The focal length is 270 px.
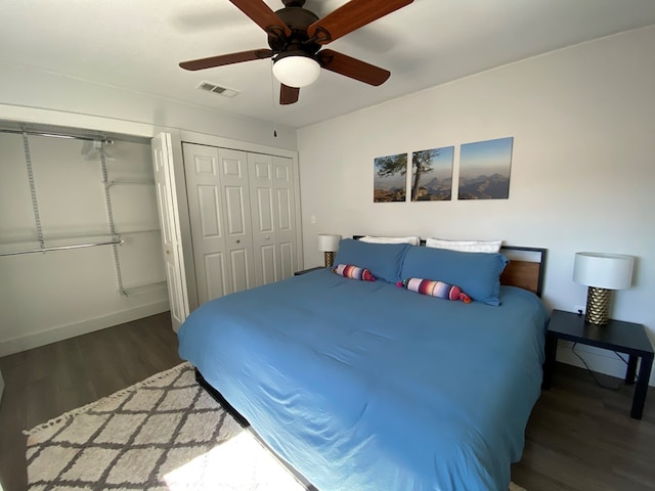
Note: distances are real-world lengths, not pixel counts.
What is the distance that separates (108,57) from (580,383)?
4.34m

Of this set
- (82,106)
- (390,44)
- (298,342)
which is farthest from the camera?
(82,106)

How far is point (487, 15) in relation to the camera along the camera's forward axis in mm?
1664

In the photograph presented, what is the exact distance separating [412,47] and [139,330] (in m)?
3.92

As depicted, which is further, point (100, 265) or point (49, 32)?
point (100, 265)

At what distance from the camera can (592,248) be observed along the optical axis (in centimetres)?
211

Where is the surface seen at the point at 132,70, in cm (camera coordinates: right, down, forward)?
(-159, -143, 221)

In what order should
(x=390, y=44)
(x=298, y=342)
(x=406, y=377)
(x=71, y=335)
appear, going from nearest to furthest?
(x=406, y=377) < (x=298, y=342) < (x=390, y=44) < (x=71, y=335)

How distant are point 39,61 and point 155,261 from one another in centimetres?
228

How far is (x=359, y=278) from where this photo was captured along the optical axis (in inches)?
106

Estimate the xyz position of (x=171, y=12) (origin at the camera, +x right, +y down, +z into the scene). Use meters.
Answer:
(-0.90, -1.35, 1.56)

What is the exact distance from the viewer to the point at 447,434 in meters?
0.89

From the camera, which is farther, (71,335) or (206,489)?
(71,335)

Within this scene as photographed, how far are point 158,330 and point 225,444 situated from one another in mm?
2065

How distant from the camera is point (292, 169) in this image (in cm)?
405

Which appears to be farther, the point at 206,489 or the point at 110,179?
the point at 110,179

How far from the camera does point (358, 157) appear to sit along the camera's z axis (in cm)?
337

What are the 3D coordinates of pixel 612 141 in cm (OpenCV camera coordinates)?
(209, -76, 198)

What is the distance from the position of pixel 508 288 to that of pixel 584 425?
97 cm

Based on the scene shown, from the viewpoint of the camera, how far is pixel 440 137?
2.72 m

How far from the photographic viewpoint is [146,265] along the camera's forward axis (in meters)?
3.60

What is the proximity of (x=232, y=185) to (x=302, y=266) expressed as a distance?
166 cm

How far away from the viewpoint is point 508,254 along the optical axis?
8.13 ft
